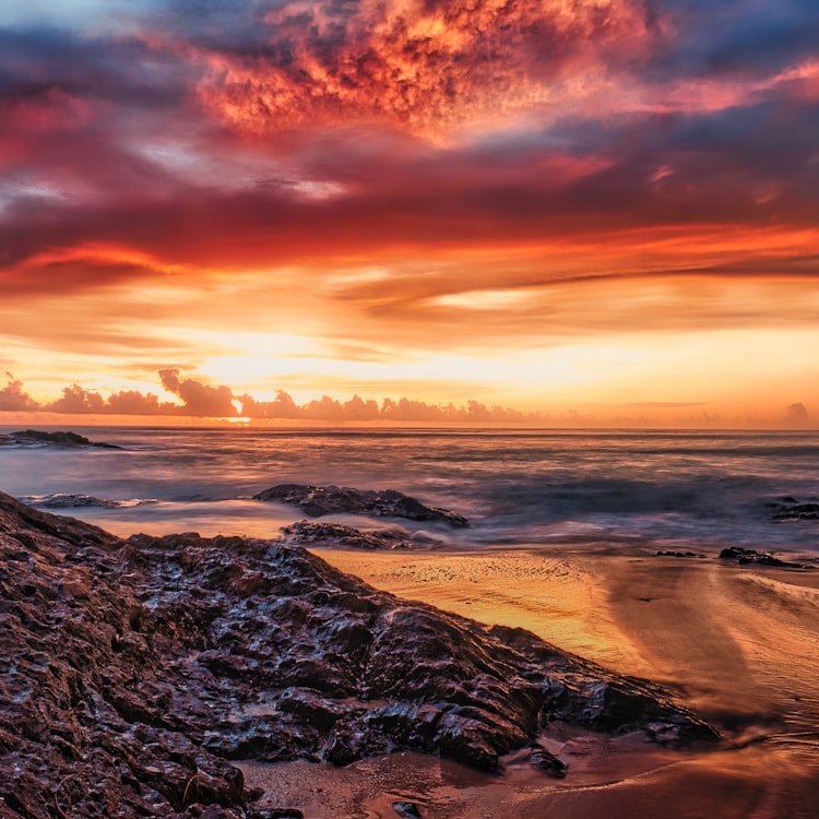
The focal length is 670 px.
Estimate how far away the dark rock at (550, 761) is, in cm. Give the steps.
Opposite edges: (529, 751), (566, 773)
True size ≈ 28.1 cm
Size in pixels = √((566 − 529)² + (773 − 751)²) = 43 px
Distance from the camera = focal length × true size ÷ size in pixels = 670 × 28.1 ÷ 43 = 437.8 cm
